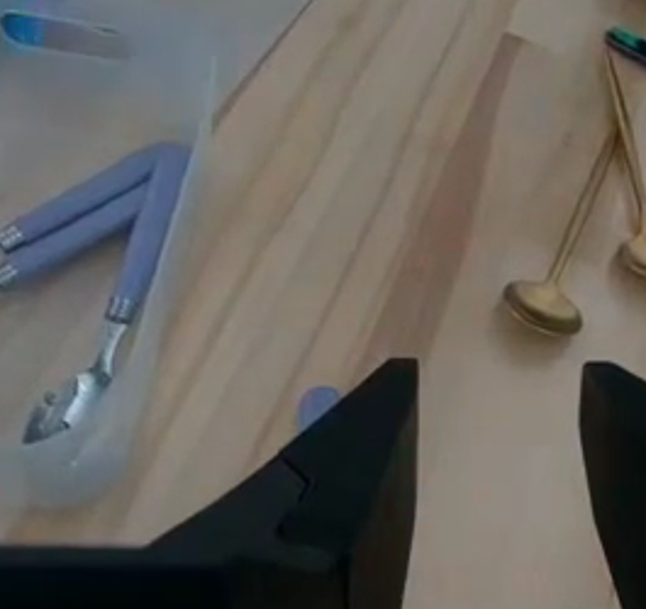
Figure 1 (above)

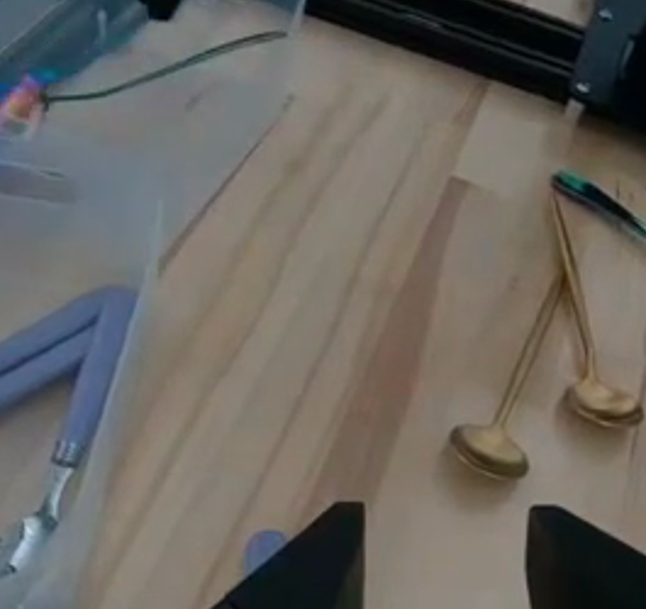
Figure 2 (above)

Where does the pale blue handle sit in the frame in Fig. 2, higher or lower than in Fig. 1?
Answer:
Lower.
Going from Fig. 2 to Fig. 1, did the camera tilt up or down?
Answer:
Down.
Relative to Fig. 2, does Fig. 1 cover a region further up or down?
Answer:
Down.
